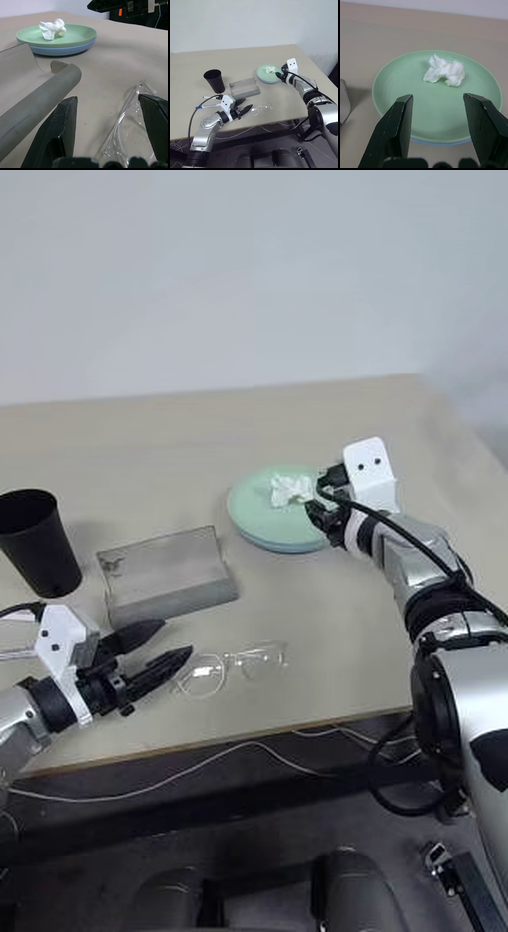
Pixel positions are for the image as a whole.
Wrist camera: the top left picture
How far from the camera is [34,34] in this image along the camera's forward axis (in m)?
0.361

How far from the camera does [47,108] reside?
0.149 metres

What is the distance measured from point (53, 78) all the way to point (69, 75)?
0.84 inches

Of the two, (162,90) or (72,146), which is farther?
(162,90)

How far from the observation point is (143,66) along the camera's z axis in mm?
265

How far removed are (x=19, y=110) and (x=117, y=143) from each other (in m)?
0.102

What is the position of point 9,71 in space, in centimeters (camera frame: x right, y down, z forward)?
(-10.9, -1.9, 21.1)

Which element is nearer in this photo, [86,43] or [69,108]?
[69,108]

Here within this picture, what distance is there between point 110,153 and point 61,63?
0.144m

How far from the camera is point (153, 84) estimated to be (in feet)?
0.713

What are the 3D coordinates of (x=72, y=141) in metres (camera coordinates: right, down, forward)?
(-0.007, 0.034, 0.082)

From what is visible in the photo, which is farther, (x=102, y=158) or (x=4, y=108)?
(x=4, y=108)

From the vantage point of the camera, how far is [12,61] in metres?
0.212

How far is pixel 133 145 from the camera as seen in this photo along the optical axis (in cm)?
13.5

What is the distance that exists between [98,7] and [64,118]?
0.833 feet

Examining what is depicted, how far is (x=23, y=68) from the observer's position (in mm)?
229

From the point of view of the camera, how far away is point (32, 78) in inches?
8.96

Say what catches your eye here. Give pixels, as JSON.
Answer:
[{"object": "stacked plates", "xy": [77, 40]}, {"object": "glasses", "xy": [129, 122]}]
